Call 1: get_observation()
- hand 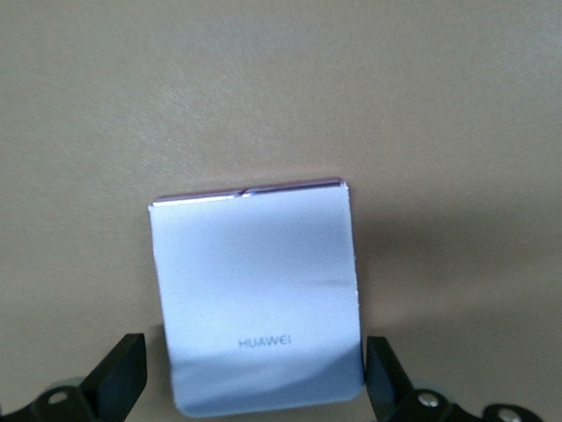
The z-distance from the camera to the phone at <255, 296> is 14.3 centimetres.
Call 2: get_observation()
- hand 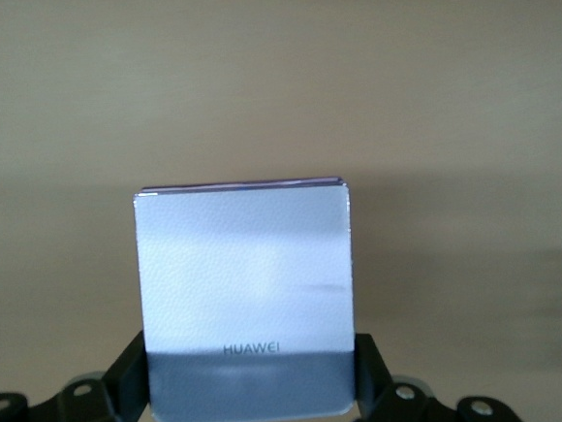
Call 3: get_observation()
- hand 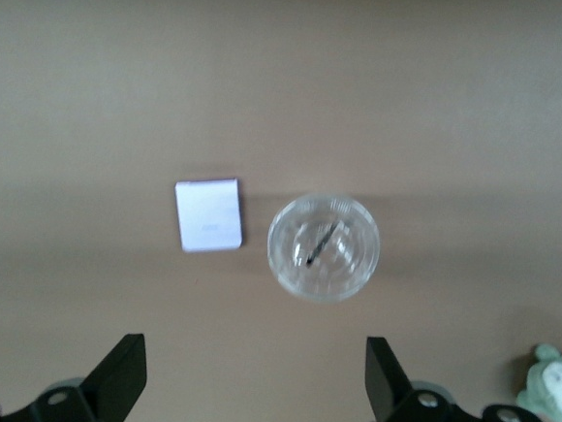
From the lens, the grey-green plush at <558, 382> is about 44.7 centimetres away.
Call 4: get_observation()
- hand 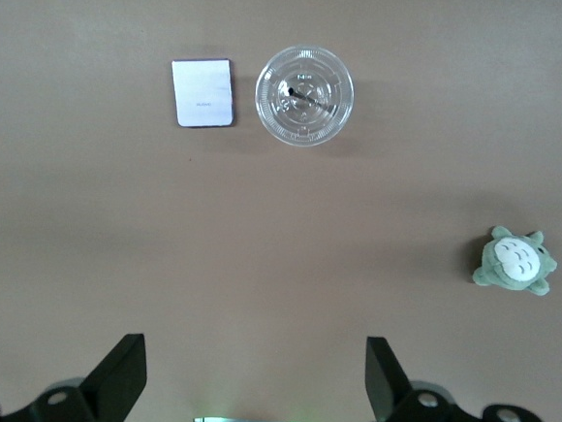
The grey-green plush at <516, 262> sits 50.5 centimetres from the camera.
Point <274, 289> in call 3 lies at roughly 49.4 centimetres from the camera.
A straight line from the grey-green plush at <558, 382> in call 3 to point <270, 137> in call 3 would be 45.7 centimetres long.
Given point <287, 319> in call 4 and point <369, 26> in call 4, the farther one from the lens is point <287, 319> in call 4.
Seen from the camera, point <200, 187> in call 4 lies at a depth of 55.2 centimetres.
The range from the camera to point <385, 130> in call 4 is 52.2 centimetres.
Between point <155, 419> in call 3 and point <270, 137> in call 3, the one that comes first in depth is point <270, 137> in call 3.
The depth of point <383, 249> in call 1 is 15.3 centimetres.
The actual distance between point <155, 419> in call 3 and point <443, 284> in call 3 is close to 44.6 centimetres.
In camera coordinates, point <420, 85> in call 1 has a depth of 14.9 centimetres.
